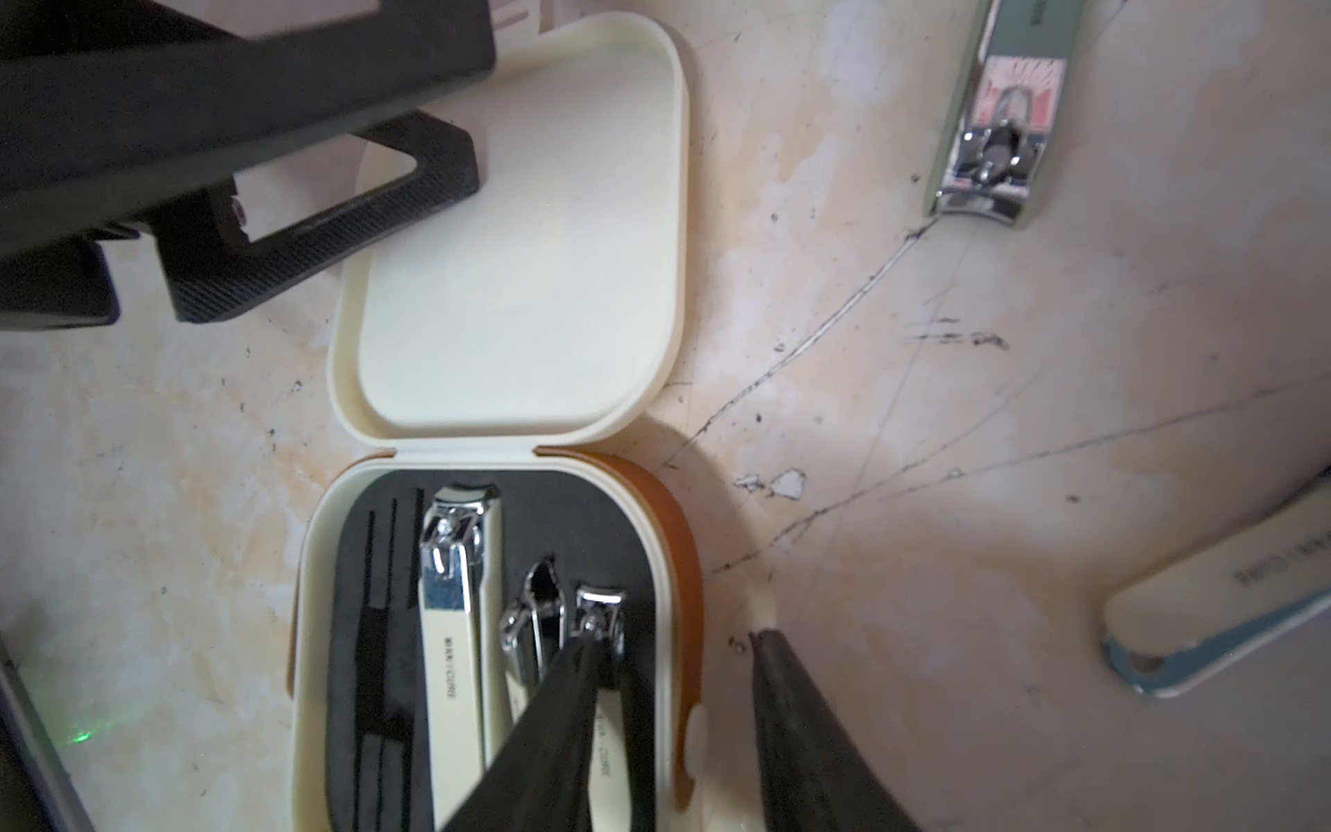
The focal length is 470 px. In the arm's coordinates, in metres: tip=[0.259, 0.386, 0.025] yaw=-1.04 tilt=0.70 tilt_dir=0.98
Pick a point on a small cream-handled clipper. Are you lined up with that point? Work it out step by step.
Small cream-handled clipper: at (605, 612)
Where the gripper would land if lowered straight down: (669, 675)
Offset right in the picture ≈ -0.015 m
Offset up in the picture ≈ 0.011 m
Picture right, in the arm's axes = (cos(yaw), sin(yaw)) = (cos(-1.04), sin(-1.04)) = (0.506, -0.862)
Picture up, in the arm's axes = (-sin(yaw), cos(yaw)) = (0.862, 0.506)
Move = offset right · picture right + offset up · picture up = -0.015 · (0.506, -0.862) + 0.011 · (0.862, 0.506) = (0.002, 0.018) m
Target = tip + move = (0.259, 0.386) + (0.002, 0.018) = (0.261, 0.404) m
Distance to move = √(0.002² + 0.018²) = 0.018 m
Lined up (within 0.02 m)? 0.018 < 0.02, so yes
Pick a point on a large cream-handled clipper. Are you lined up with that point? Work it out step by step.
Large cream-handled clipper: at (455, 633)
Where the gripper would land if lowered straight down: (669, 675)
Offset right in the picture ≈ -0.051 m
Offset up in the picture ≈ 0.004 m
Picture right, in the arm's axes = (cos(yaw), sin(yaw)) = (cos(-1.04), sin(-1.04)) = (0.506, -0.862)
Picture up, in the arm's axes = (-sin(yaw), cos(yaw)) = (0.862, 0.506)
Move = offset right · picture right + offset up · picture up = -0.051 · (0.506, -0.862) + 0.004 · (0.862, 0.506) = (-0.022, 0.046) m
Target = tip + move = (0.259, 0.386) + (-0.022, 0.046) = (0.237, 0.432) m
Distance to move = √((-0.022)² + 0.046²) = 0.051 m
Lined up (within 0.02 m)? 0.051 ≥ 0.02, so no
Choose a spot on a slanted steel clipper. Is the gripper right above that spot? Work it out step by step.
Slanted steel clipper: at (529, 626)
Where the gripper would land if lowered straight down: (669, 675)
Offset right in the picture ≈ -0.032 m
Offset up in the picture ≈ 0.007 m
Picture right, in the arm's axes = (cos(yaw), sin(yaw)) = (cos(-1.04), sin(-1.04)) = (0.506, -0.862)
Picture up, in the arm's axes = (-sin(yaw), cos(yaw)) = (0.862, 0.506)
Move = offset right · picture right + offset up · picture up = -0.032 · (0.506, -0.862) + 0.007 · (0.862, 0.506) = (-0.010, 0.031) m
Target = tip + move = (0.259, 0.386) + (-0.010, 0.031) = (0.249, 0.417) m
Distance to move = √((-0.010)² + 0.031²) = 0.033 m
Lined up (within 0.02 m)? 0.033 ≥ 0.02, so no
